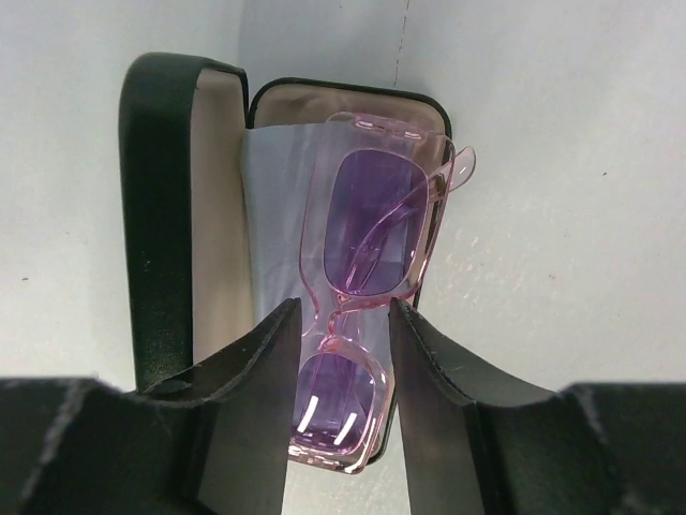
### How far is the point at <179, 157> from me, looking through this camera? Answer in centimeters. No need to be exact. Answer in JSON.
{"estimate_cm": 8}

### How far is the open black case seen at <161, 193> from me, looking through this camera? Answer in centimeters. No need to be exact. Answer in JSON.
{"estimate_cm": 8}

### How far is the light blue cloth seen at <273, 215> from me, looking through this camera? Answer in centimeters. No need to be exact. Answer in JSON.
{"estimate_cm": 15}

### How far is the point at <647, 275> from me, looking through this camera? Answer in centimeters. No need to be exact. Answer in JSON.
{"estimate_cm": 17}

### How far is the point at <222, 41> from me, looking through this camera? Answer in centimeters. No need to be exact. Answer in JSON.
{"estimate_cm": 15}

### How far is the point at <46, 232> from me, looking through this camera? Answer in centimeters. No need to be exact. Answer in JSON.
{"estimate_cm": 18}

